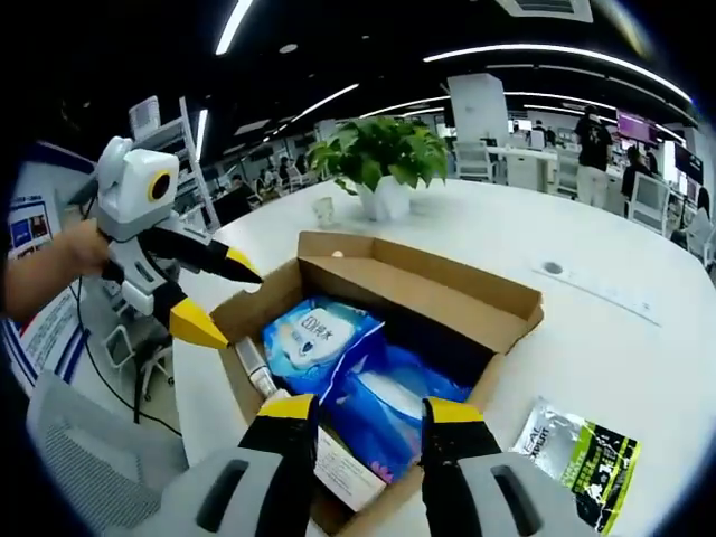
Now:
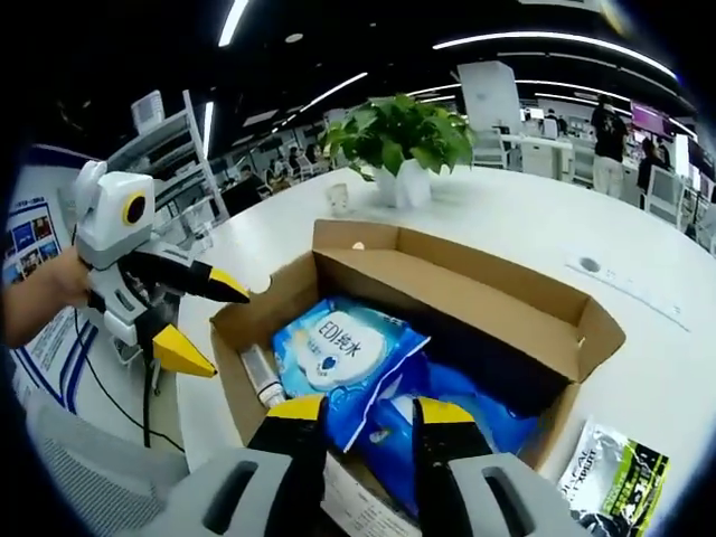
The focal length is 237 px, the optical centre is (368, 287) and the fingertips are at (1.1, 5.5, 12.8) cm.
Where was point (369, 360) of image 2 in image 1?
[339, 343]
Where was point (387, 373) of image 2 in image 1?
[350, 349]
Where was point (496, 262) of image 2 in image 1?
[457, 267]
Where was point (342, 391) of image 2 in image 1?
[317, 367]
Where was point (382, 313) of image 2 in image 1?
[351, 307]
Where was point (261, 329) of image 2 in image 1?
[252, 324]
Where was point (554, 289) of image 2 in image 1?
[505, 287]
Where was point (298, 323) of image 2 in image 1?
[284, 319]
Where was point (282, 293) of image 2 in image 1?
[271, 294]
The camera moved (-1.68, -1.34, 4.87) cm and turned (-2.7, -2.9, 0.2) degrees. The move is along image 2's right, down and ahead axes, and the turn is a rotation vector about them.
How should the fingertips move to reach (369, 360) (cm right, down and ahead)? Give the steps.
In image 1: (339, 343)
Lens distortion: small
Corrected for the turn = (339, 343) rotated by (2.7, 2.9, -0.2) degrees = (352, 331)
Parallax in y = 331 - 360 = -29 px
Pixels from centre = 331 - 287 = 44 px
Depth = (focal length * move down - pixels from centre * move ahead) / parallax = (237 * (-1.34) - 44 * 4.87) / (-29) = (-317.58 - 214.28) / (-29) = -531.86 / (-29) = 18.3 cm
Right of the camera ≈ 0.1 cm
Down from the camera ≈ 5.8 cm
From the fingertips = (right, down, depth) - fingertips = (0.1, 5.8, 18.3) - (1.1, 5.5, 12.8) = (-1.0, 0.3, 5.5) cm
Between the fingers? no
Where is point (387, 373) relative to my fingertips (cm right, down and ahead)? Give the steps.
In image 1: (350, 349)
Lens distortion: small
Corrected for the turn = (350, 349) rotated by (2.7, 2.9, -0.2) degrees = (362, 337)
Parallax in y = 337 - 373 = -36 px
Pixels from centre = 337 - 287 = 50 px
Depth = (focal length * move down - pixels from centre * move ahead) / parallax = (237 * (-1.34) - 50 * 4.87) / (-36) = (-317.58 - 243.5) / (-36) = -561.08 / (-36) = 15.6 cm
Right of the camera ≈ 1.3 cm
Down from the camera ≈ 5.9 cm
From the fingertips = (right, down, depth) - fingertips = (1.3, 5.9, 15.6) - (1.1, 5.5, 12.8) = (0.2, 0.4, 2.8) cm
Between the fingers? no
